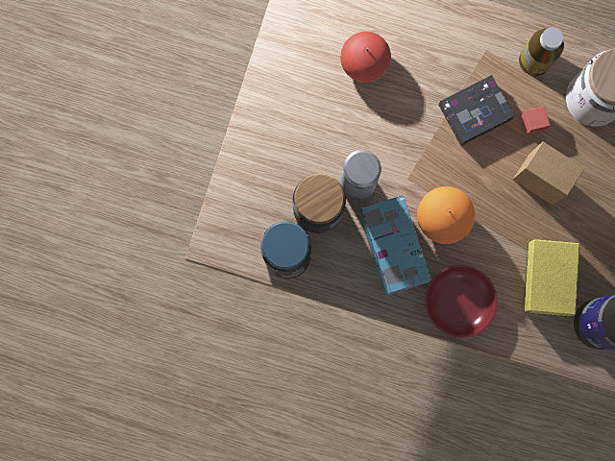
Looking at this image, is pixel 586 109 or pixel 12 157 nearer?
pixel 586 109

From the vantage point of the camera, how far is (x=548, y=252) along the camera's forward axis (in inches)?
60.01

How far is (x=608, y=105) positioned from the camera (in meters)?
1.468

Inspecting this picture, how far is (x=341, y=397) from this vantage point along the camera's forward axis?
236.7 centimetres

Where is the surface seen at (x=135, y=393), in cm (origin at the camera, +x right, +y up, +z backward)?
(-39.3, -37.1, -236.9)

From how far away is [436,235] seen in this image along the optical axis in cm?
150.6

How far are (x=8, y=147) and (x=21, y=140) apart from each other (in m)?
0.035

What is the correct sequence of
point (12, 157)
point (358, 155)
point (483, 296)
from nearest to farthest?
point (358, 155)
point (483, 296)
point (12, 157)

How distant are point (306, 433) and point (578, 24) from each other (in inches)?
45.58

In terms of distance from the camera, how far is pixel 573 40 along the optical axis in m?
1.603

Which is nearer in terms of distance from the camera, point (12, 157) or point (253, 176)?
point (253, 176)

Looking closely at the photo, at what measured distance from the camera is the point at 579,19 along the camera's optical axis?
8.122ft

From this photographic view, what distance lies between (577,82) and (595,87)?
0.227 ft

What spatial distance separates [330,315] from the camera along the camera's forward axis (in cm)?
239.0

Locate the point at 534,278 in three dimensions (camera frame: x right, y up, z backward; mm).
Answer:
(332, -70, -1520)

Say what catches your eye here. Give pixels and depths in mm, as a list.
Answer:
- bottle (541, 51): 1505 mm
- box (549, 174): 1482 mm

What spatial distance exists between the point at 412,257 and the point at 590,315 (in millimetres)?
261

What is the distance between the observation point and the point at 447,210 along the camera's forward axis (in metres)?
1.492
